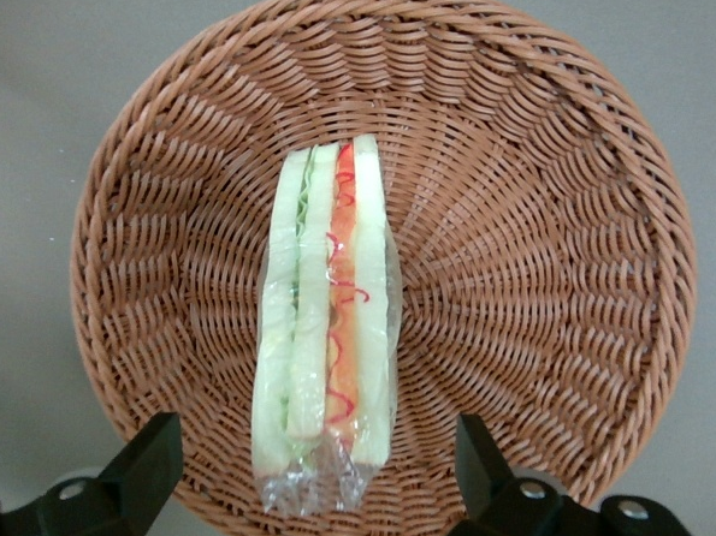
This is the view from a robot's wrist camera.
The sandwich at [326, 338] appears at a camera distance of 17 cm.
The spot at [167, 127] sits 22 cm from the camera.
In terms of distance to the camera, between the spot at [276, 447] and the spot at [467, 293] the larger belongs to the spot at [467, 293].
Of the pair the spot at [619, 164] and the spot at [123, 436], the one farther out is the spot at [123, 436].
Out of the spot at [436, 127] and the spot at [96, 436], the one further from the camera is the spot at [96, 436].
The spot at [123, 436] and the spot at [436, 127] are 23 cm apart.
